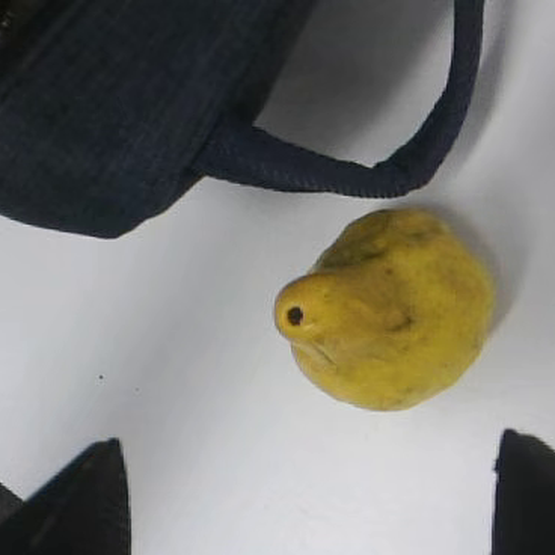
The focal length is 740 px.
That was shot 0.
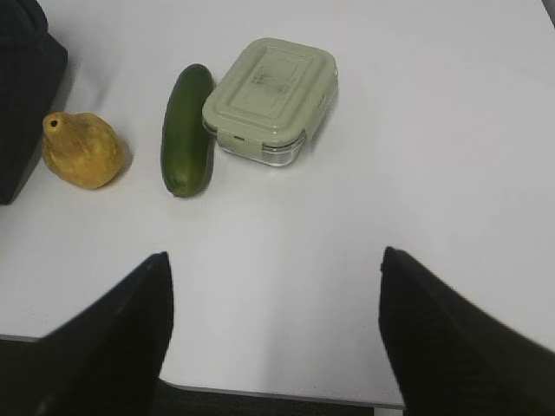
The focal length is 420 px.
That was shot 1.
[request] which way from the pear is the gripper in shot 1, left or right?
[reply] right
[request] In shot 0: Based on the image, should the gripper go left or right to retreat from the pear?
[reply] left
